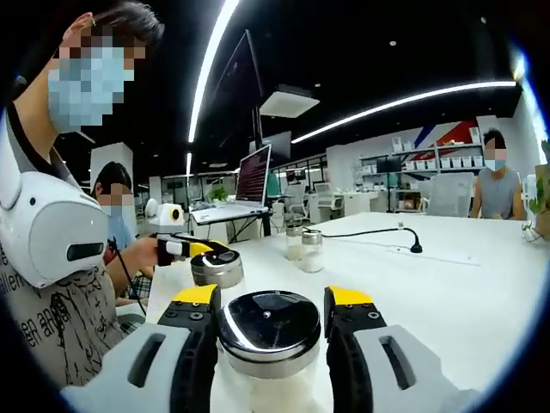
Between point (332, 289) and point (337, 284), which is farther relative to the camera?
point (337, 284)

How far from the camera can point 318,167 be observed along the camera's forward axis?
18.163 ft

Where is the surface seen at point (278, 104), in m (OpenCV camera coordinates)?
(0.092, -1.879, 2.998)

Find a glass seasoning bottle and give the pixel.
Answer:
(269, 331)

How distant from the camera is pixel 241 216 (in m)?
0.645

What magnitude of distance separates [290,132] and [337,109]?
244.0cm

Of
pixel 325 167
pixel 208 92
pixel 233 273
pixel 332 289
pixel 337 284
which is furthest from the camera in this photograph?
pixel 325 167

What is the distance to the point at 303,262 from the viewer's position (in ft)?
1.313

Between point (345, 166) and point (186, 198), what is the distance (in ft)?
16.023

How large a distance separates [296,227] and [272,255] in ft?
0.423

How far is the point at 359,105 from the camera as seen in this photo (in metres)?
3.207

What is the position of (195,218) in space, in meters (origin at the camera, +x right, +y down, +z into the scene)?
(-0.283, 0.048, 0.620)

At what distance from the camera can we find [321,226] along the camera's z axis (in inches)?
33.13

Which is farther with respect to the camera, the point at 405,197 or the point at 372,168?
the point at 372,168

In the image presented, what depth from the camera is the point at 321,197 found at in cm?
392.1

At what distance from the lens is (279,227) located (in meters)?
2.213

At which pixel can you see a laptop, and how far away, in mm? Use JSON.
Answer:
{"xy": [253, 176], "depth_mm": 793}

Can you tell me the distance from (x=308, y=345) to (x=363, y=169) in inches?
224.98

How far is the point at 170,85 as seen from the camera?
2.137 meters
